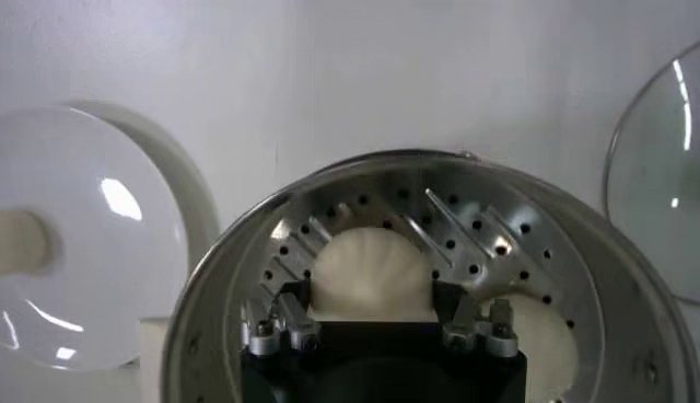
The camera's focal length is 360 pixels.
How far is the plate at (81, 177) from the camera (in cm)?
43.9
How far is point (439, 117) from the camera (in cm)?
38.8
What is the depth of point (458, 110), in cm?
38.5
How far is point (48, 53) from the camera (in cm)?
40.4
